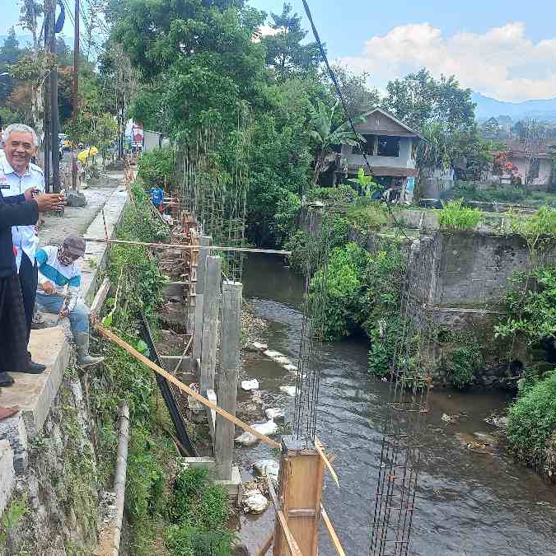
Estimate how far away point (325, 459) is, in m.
4.664
